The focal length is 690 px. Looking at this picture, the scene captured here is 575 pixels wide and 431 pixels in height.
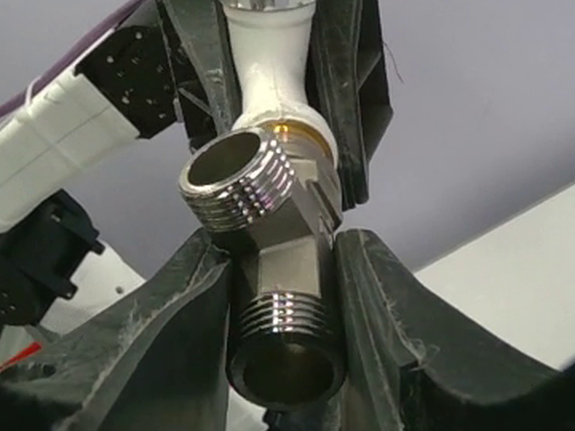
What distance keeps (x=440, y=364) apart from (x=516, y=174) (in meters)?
0.832

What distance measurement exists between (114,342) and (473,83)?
76.2 centimetres

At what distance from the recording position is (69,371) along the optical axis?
7.3cm

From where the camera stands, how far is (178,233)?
827 mm

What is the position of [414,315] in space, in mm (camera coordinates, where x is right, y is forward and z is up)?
(17, 93, -13)

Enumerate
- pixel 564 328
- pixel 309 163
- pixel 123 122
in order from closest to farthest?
pixel 309 163, pixel 123 122, pixel 564 328

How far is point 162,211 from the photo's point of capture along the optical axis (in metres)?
0.809

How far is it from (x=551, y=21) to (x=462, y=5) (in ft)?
0.370

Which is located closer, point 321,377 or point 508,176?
point 321,377

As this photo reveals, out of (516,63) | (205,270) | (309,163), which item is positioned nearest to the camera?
(205,270)

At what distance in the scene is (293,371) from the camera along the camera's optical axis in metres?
0.118

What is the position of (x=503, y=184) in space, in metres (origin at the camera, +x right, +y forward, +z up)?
(0.273, 0.863, 0.040)

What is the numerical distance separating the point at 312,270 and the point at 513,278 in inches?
26.87

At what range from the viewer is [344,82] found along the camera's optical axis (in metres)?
0.205

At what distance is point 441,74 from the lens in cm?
77.5

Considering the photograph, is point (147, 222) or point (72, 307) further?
point (147, 222)

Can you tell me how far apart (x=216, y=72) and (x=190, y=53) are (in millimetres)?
12

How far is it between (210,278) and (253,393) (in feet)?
0.080

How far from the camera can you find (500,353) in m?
0.080

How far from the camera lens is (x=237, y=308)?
12.0cm

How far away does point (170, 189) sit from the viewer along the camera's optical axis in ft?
2.609

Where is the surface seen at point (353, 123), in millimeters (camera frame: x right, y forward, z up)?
(20, 202, 27)
